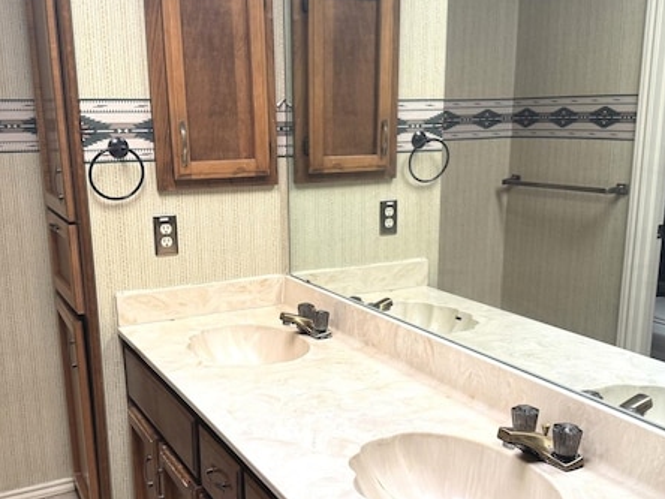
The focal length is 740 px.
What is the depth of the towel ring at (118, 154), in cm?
218.2
